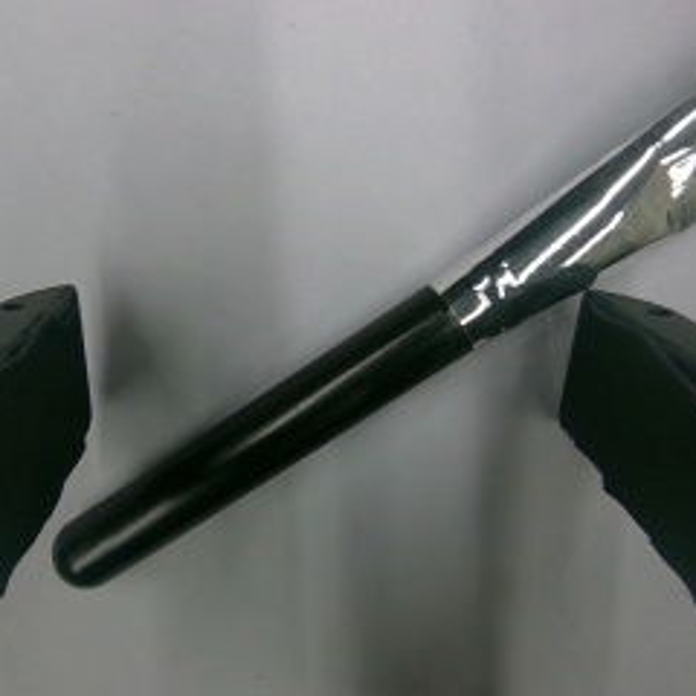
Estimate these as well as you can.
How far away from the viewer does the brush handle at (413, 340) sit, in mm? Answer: 93 mm
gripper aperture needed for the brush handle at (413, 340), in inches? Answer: 0.4 in
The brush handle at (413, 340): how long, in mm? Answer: 75 mm
